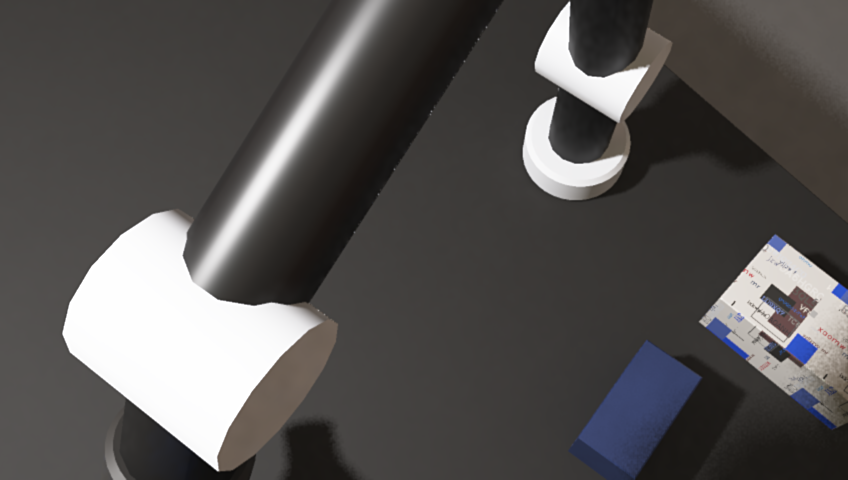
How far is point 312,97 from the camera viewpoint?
0.314 meters

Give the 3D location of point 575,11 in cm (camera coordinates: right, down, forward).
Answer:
(9.1, -13.7, 58.0)

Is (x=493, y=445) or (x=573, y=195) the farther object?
(x=573, y=195)

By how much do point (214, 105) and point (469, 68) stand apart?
22.5 centimetres

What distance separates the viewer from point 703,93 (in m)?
1.908

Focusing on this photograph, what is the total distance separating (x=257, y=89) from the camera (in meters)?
0.842

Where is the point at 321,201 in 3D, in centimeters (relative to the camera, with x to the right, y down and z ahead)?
(-3.4, -1.3, 31.8)

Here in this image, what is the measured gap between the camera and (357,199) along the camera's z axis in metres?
0.325

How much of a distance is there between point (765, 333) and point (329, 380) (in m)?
0.326

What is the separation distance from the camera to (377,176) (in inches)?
12.87

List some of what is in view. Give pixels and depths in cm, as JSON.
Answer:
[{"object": "block", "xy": [635, 414], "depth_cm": 67.7}]

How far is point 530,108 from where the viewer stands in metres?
0.833

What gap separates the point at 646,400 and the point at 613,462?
0.166 ft

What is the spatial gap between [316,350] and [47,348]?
48.9 cm

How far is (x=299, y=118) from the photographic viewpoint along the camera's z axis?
12.39 inches

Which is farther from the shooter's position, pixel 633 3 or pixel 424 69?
pixel 633 3

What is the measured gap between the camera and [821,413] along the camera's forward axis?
0.721 metres

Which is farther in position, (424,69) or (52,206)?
(52,206)
